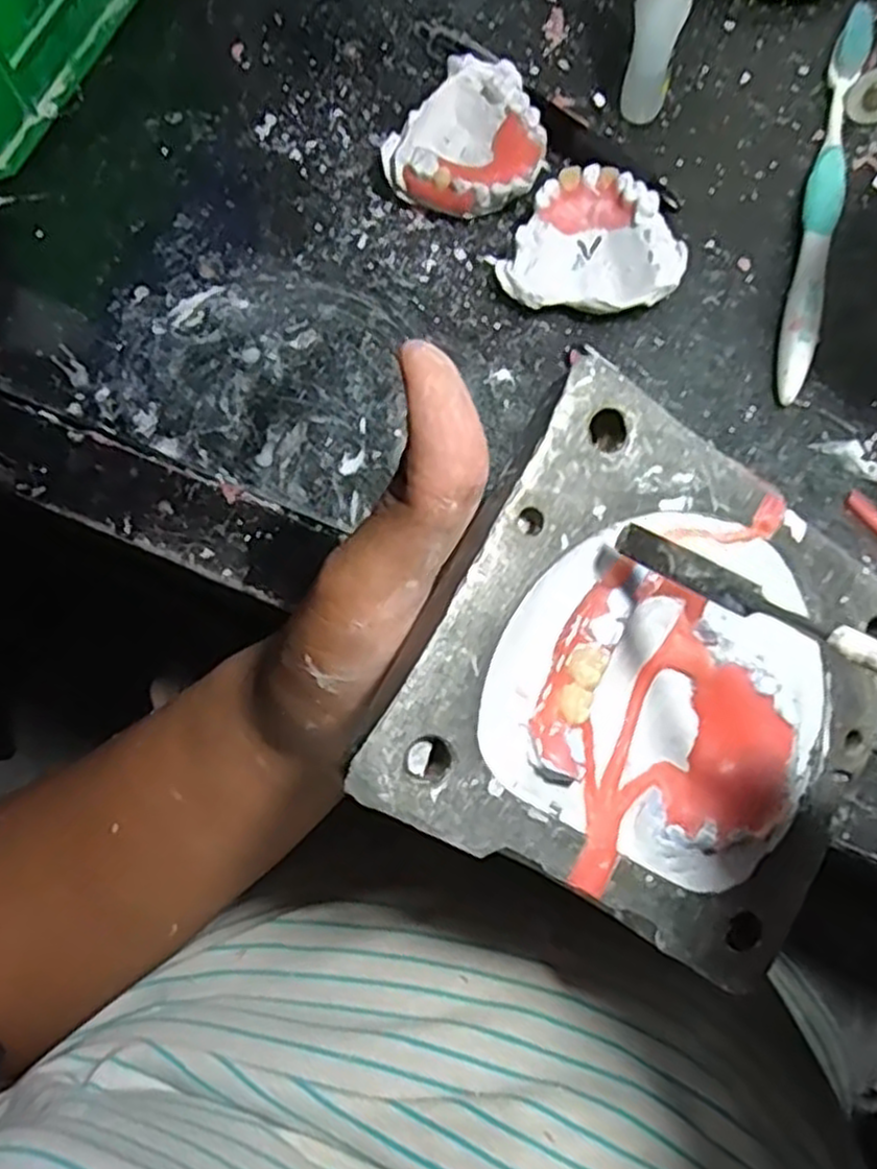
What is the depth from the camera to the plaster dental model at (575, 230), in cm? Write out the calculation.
Edges: (485, 258), (688, 257)
Actual size across the line of sight ≈ 7.8 cm
Size in pixels = √((688 − 485)² + (258 − 257)²) = 203 px
Focal length ≈ 790 px
Depth = focal length × actual size ÷ size in pixels = 790 × 7.8 ÷ 203 = 30.4 cm
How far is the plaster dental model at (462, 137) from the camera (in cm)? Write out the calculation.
Edges: (380, 148), (546, 148)
Actual size across the line of sight ≈ 6.7 cm
Size in pixels = 546 − 380 = 166 px
Depth = focal length × actual size ÷ size in pixels = 790 × 6.7 ÷ 166 = 31.9 cm
